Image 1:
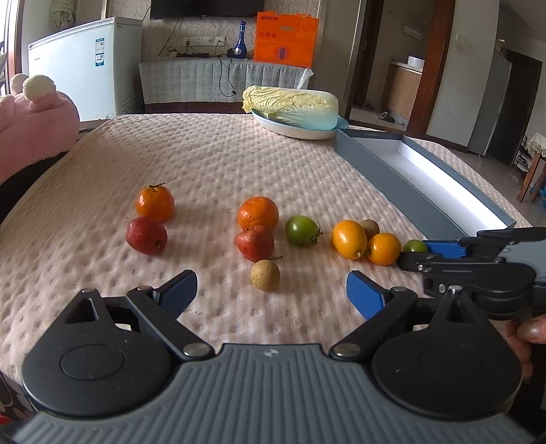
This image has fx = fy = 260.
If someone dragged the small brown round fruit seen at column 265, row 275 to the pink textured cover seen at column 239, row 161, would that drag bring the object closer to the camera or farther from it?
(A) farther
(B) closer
(A) farther
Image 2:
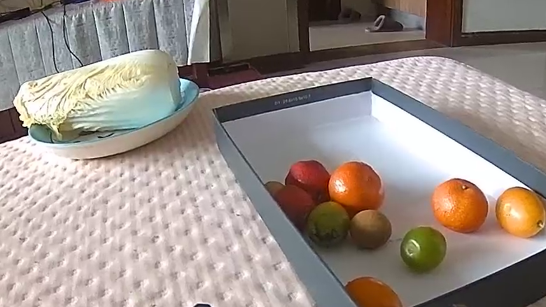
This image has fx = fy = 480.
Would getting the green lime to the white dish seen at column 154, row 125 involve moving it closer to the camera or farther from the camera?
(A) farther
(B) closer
(A) farther
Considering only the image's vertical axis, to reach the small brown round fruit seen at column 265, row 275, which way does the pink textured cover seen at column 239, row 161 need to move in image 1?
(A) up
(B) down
(B) down
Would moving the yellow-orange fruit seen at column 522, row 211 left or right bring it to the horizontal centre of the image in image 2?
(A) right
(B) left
(B) left
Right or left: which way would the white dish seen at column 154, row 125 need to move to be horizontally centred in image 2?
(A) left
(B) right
(B) right
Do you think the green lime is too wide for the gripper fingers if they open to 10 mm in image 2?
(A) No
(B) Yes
(B) Yes
